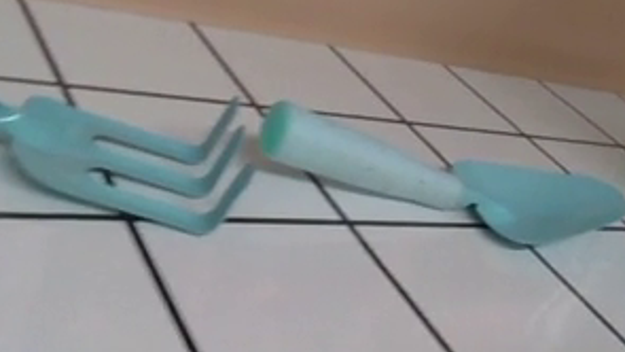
Query: Suppose the fingers open to 0.0097 metres. Is the matching trowel handle @ 301,138 narrow enough to slip between them? (yes/no)
Result: No
Query: Express, in the camera's frame, the shift needed to bring the matching trowel handle @ 301,138 to the location of the blue hand fork @ 66,147: left/right, up/down, forward/back. (Unit: m) Positive means left and down and forward.
Result: (0.089, 0.007, -0.032)
